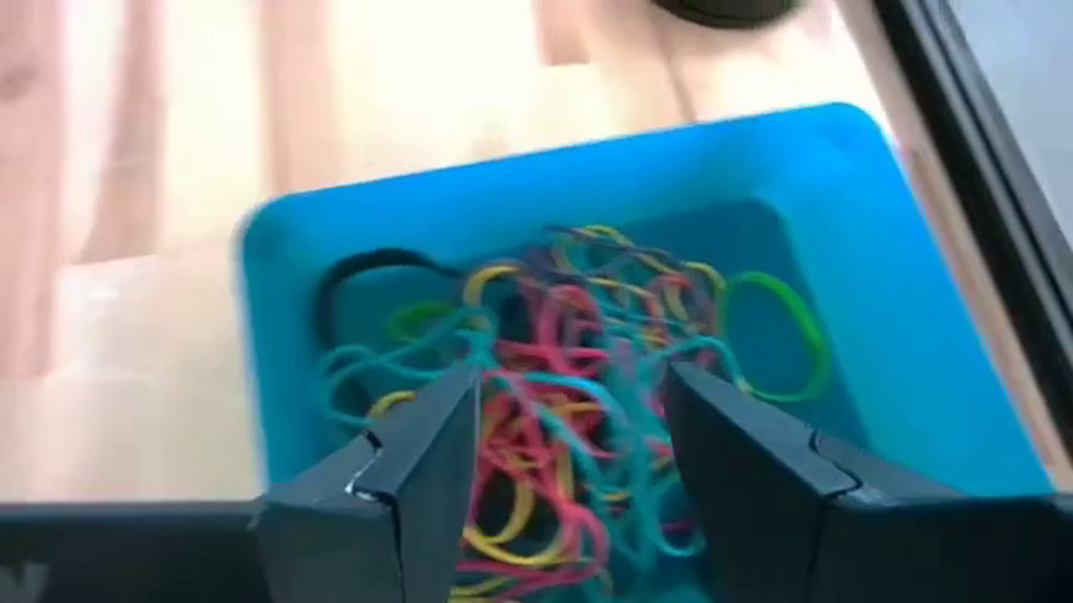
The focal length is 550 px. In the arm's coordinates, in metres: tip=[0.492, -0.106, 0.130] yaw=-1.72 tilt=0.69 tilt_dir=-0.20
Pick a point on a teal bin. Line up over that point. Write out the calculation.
Teal bin: at (768, 193)
Spot straight below the gripper: (549, 434)
Gap right in the picture ≈ 0.117 m
Gap up in the picture ≈ 0.126 m
Picture right, in the arm's axes = (cos(yaw), sin(yaw)) = (cos(-1.72), sin(-1.72)) = (-0.149, -0.989)
Picture up, in the arm's axes = (-sin(yaw), cos(yaw)) = (0.989, -0.149)
Move = gap right × picture right + gap up × picture up = 0.117 × (-0.149, -0.989) + 0.126 × (0.989, -0.149) = (0.107, -0.134) m
Target = tip + move = (0.492, -0.106) + (0.107, -0.134) = (0.599, -0.240) m
Distance to move = √(0.107² + (-0.134)²) = 0.171 m
Lined up before the move (within 0.02 m)? 0.171 ≥ 0.02, so no
